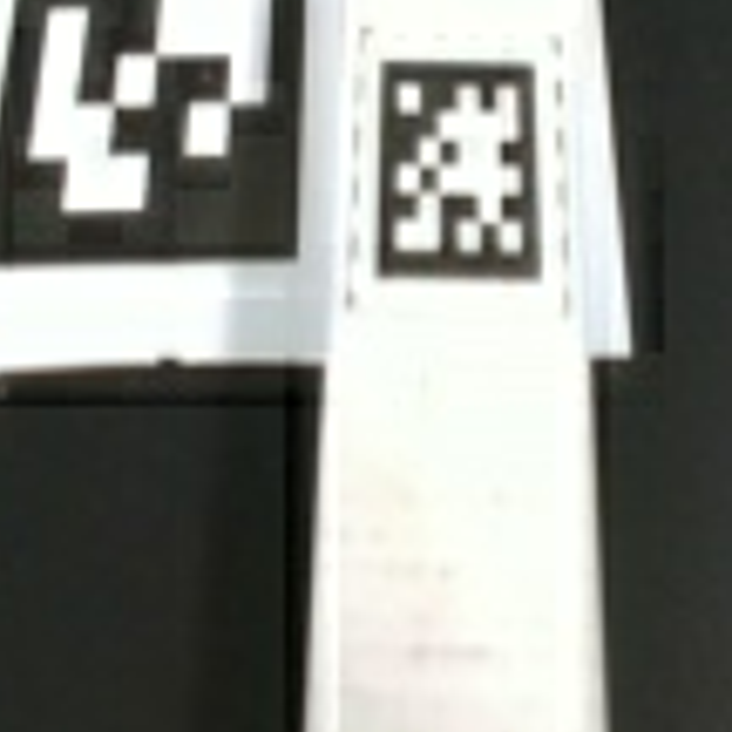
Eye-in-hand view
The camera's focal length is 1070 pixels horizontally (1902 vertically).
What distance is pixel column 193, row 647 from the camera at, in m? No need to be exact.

0.14 m.

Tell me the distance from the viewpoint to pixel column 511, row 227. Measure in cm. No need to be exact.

13 cm.

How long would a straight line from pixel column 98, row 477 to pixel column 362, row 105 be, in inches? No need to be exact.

2 in.

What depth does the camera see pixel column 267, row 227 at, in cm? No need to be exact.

17 cm.

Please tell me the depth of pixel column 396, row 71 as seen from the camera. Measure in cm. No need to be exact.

14 cm.

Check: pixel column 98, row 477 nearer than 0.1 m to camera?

No.

